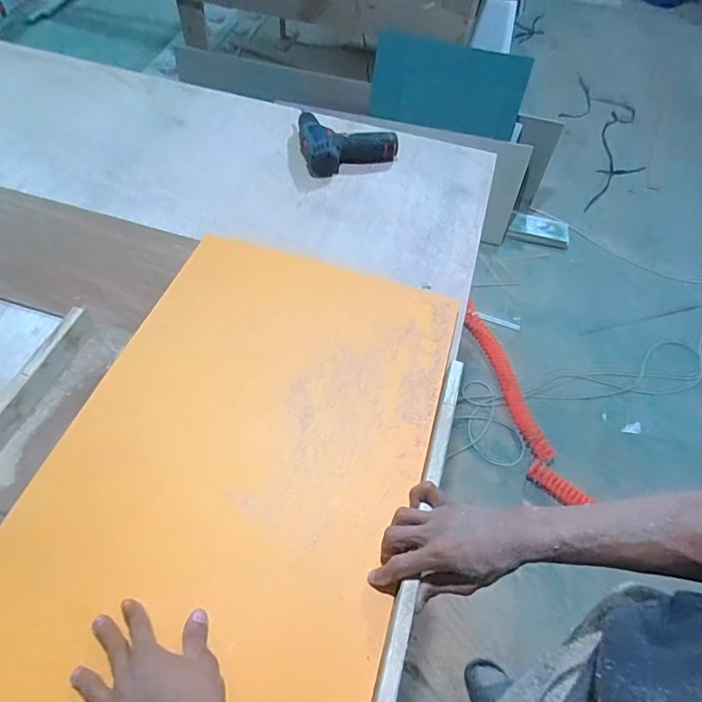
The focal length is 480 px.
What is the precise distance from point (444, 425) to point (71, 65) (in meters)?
1.210

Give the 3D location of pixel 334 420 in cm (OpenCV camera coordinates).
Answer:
(-2.1, 8.8, 60.8)

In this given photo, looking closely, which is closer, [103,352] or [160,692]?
[160,692]

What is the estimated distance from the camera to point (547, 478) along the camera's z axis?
4.610 ft

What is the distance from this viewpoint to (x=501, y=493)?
1.387m

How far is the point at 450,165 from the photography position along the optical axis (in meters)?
0.957

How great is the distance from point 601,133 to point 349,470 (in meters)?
2.386

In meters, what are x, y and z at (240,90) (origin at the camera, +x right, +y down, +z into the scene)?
(-0.484, -1.147, 2.111)

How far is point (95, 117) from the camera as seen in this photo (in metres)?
1.009

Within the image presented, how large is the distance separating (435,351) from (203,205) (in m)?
0.504

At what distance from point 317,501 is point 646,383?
1485 mm

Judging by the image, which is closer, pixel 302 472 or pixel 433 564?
pixel 433 564

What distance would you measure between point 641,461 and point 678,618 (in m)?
1.223

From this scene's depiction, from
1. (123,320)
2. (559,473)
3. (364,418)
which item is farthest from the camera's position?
(559,473)

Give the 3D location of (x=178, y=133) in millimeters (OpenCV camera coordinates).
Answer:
(-346, -436, 961)

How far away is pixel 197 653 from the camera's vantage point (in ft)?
1.437

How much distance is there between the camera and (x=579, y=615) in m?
1.169

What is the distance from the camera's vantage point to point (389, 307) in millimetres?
736

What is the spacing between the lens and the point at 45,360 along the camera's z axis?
0.623 metres

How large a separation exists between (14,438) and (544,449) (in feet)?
4.403

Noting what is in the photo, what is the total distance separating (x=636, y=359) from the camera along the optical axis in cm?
166.3

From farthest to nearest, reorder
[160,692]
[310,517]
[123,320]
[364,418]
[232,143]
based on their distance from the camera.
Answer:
1. [232,143]
2. [123,320]
3. [364,418]
4. [310,517]
5. [160,692]

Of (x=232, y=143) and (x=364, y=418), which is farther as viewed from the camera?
(x=232, y=143)
